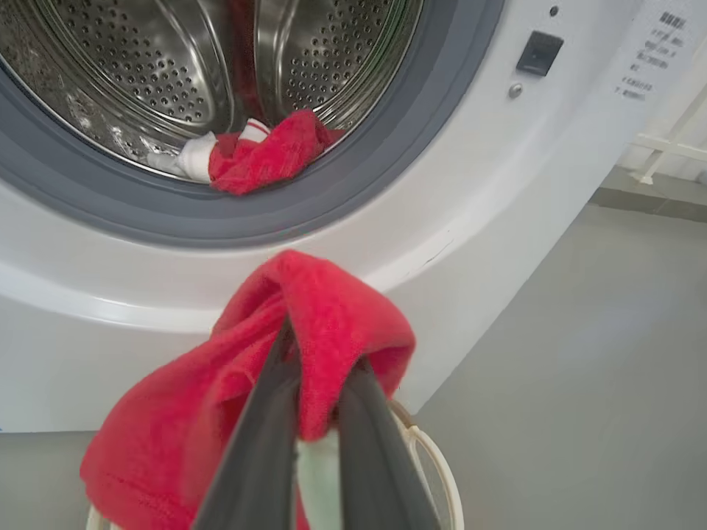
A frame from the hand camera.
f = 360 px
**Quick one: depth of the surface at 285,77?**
Approximately 0.518 m.

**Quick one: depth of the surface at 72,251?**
Approximately 0.242 m.

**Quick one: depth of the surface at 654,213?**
Approximately 1.465 m.

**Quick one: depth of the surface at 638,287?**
Approximately 1.041 m.

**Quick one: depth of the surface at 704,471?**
Approximately 0.618 m.

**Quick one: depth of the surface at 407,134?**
Approximately 0.246 m.

